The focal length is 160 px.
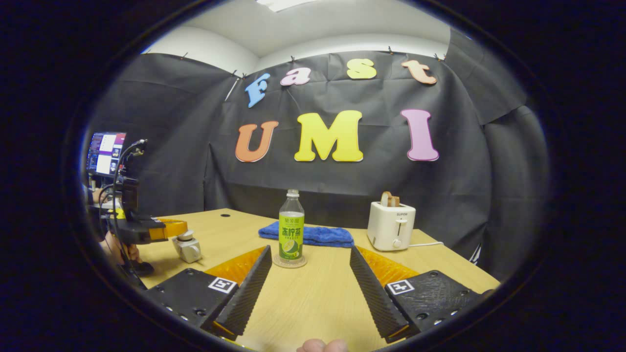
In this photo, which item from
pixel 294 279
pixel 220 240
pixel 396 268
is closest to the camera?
pixel 396 268

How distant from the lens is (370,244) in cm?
49.9

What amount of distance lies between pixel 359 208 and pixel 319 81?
944mm

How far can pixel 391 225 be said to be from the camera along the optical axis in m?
0.41

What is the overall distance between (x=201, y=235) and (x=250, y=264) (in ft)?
1.66

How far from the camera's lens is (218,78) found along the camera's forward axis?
1.02 meters

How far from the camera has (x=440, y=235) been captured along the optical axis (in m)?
0.53

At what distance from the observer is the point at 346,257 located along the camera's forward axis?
402 mm

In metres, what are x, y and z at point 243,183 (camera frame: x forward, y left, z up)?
(0.904, 0.439, -0.025)

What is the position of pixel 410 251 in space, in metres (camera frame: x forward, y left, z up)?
(0.398, -0.314, -0.265)

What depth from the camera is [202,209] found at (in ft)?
3.11

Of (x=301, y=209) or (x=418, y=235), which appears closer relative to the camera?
(x=301, y=209)

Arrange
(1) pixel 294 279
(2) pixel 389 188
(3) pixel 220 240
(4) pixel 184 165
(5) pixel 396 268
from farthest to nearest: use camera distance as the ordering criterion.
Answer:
(4) pixel 184 165 > (2) pixel 389 188 > (3) pixel 220 240 > (1) pixel 294 279 > (5) pixel 396 268

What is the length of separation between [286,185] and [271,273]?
0.56 meters

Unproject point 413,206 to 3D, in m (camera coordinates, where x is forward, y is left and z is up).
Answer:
(0.605, -0.446, -0.136)

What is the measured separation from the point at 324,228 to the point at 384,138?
1.761 feet

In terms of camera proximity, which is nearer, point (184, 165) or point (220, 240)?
point (220, 240)

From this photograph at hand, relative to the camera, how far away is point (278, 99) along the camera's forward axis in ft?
3.14

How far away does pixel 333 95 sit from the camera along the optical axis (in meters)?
0.82

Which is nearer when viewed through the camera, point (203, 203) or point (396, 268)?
point (396, 268)

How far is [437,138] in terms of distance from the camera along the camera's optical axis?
1.844ft

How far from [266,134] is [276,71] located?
0.81 meters

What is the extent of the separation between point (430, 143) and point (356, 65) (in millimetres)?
814
